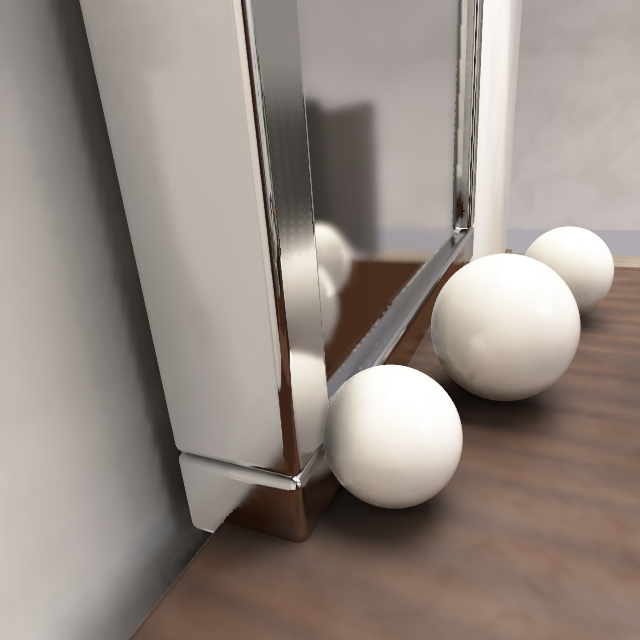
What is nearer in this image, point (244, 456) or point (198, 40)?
point (198, 40)

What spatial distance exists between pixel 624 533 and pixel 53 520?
1.161 ft

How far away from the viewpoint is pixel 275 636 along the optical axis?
0.266 m

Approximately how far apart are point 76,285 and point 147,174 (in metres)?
0.079

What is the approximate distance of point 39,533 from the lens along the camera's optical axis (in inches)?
10.84

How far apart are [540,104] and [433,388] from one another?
515.2 centimetres

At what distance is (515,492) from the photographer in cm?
35.4

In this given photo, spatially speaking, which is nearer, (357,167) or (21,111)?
(21,111)

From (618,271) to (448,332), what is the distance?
0.553 meters

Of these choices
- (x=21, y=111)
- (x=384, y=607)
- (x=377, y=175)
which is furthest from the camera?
(x=377, y=175)

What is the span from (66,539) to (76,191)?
207 millimetres

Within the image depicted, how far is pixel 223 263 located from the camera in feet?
0.872

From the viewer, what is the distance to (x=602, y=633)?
0.255 meters

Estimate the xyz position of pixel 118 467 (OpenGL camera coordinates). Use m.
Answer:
(-0.135, -0.099, -0.326)

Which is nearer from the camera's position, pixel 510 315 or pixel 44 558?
pixel 44 558

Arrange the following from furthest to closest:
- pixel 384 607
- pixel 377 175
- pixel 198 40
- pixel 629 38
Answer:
pixel 629 38
pixel 377 175
pixel 384 607
pixel 198 40

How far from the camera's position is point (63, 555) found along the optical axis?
29.1 centimetres

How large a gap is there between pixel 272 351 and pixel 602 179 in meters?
5.283

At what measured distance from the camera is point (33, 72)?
0.820 ft

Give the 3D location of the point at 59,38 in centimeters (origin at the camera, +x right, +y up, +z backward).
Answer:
(-14.0, 15.2, -26.1)

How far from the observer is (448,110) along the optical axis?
2.472 ft

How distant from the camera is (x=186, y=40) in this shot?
22.8 cm

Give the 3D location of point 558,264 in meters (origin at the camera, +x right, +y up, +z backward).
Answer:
(0.289, 0.067, -0.588)
